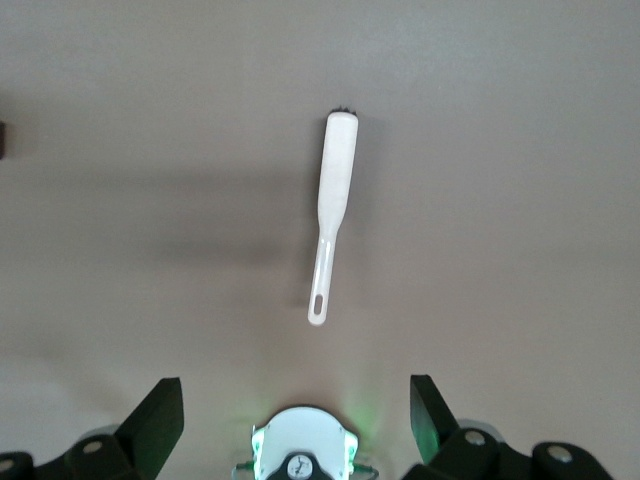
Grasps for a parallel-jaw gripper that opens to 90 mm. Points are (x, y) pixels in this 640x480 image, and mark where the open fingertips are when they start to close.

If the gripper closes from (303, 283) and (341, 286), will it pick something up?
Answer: No

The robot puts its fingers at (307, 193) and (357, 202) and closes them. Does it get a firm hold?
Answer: Yes

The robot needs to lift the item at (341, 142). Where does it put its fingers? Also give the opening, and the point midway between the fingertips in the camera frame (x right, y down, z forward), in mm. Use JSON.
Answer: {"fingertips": [[310, 212], [349, 217]], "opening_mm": 54, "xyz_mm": [11, -37, 543]}

